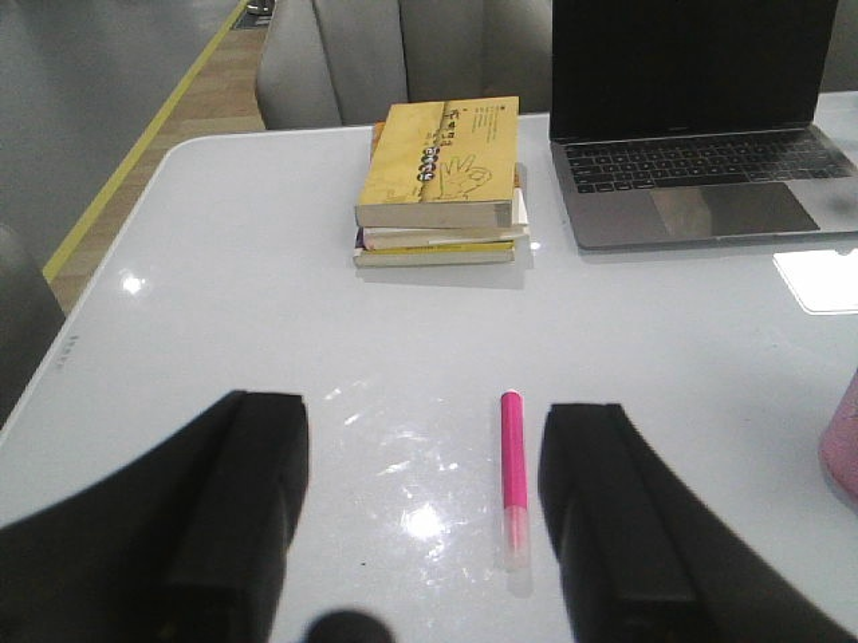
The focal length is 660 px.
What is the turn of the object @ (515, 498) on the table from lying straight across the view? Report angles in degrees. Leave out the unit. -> 87
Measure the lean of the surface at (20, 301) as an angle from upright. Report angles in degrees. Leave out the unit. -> 10
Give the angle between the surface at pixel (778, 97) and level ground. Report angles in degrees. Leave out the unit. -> 80
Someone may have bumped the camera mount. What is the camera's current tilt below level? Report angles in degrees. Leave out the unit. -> 43
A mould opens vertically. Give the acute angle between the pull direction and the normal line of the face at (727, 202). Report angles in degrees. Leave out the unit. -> 0
